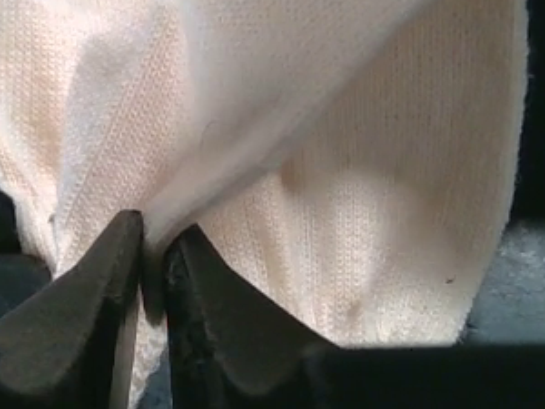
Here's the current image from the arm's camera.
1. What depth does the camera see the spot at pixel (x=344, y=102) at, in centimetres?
It's 14.4 centimetres away.
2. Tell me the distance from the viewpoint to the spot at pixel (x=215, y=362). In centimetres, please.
Roughly 7.2 centimetres.
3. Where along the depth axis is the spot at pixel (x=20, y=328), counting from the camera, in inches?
Its depth is about 3.3 inches.
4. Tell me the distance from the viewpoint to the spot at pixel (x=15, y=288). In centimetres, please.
About 18.2 centimetres from the camera.
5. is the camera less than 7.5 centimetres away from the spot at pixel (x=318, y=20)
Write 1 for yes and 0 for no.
0
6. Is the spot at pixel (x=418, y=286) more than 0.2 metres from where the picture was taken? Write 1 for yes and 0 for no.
0
